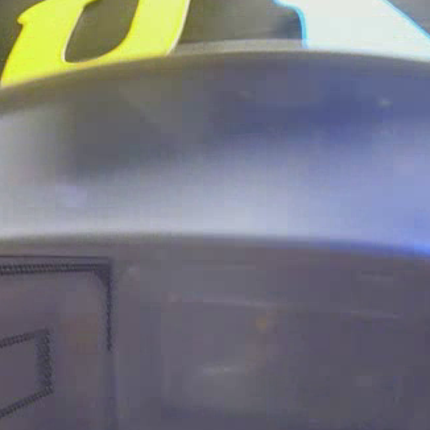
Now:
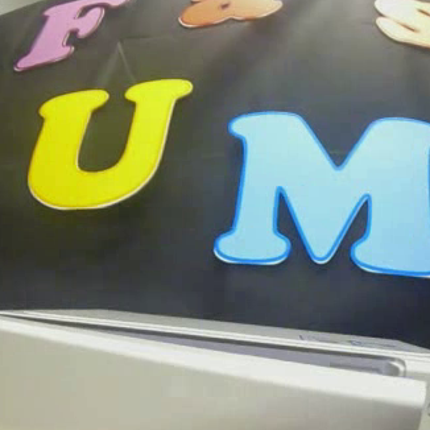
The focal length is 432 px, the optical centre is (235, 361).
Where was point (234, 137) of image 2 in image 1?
[282, 9]
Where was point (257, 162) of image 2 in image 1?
[321, 31]
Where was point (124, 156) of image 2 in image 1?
[128, 37]
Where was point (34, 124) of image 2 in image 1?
[11, 31]
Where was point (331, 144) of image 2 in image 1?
[419, 16]
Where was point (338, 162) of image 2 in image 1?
out of view
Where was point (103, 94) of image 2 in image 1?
out of view
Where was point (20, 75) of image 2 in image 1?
out of view
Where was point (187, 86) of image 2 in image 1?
out of view
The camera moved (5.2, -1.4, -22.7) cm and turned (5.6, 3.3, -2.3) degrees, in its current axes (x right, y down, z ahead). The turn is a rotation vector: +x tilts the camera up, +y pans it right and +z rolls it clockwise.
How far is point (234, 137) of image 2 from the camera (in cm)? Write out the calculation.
Match in image 1: (282, 9)
Lens distortion: too large to triangulate
Depth by eye ≈ 57.8 cm
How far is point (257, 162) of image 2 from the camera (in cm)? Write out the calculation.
Match in image 1: (321, 31)
Lens distortion: too large to triangulate
Depth by eye ≈ 56.9 cm
